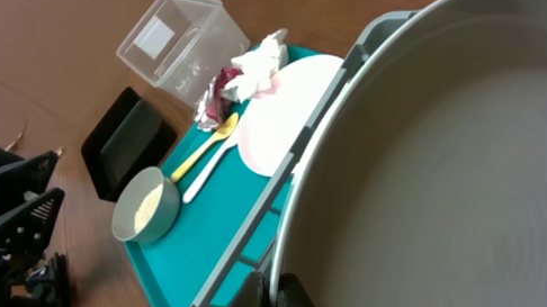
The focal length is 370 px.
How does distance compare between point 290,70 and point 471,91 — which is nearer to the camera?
point 471,91

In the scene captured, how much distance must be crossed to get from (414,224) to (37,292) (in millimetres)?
726

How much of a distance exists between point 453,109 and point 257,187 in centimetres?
36.6

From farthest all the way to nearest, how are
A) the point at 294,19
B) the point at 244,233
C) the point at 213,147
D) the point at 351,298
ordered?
the point at 294,19
the point at 213,147
the point at 244,233
the point at 351,298

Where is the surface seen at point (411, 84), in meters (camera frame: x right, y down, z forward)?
(0.046, -0.023, 0.122)

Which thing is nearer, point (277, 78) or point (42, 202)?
point (42, 202)

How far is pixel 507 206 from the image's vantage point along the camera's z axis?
0.461ft

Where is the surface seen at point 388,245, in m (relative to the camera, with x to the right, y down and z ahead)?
(0.040, 0.032, 0.125)

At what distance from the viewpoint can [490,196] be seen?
5.44 inches

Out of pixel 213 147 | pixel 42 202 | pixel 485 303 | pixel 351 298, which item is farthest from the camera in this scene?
pixel 213 147

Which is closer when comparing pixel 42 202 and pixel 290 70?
pixel 42 202

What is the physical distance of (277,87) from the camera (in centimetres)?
53.0

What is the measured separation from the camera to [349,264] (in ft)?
0.385

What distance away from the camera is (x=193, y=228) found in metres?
0.518

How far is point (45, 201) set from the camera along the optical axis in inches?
17.71

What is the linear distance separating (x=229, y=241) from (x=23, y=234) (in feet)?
0.830

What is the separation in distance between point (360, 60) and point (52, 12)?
0.862 metres

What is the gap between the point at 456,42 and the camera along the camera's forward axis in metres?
0.123

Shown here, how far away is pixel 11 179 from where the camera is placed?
19.93 inches

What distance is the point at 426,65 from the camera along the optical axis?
12.2cm

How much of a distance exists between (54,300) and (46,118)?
1.853 ft

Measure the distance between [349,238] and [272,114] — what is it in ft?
1.388

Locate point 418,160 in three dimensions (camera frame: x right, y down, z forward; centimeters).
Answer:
(5.1, 0.2, 12.9)
